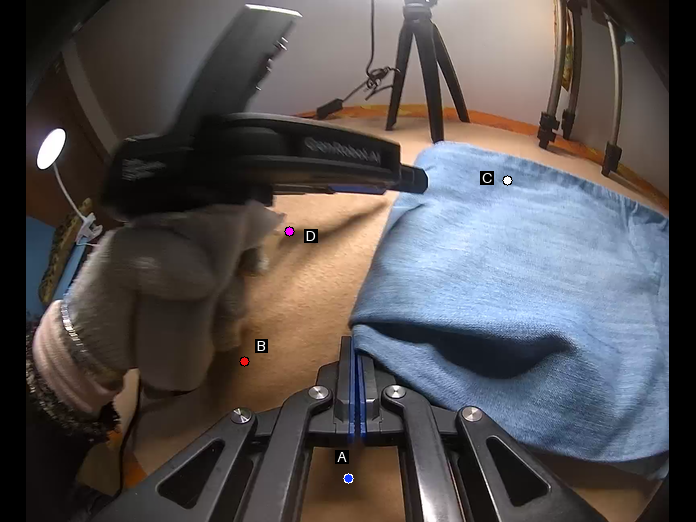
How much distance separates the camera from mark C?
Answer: 7.3 inches
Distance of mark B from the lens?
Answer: 6.1 inches
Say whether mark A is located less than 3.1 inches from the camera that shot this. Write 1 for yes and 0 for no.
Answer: 0
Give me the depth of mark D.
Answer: 8.9 inches
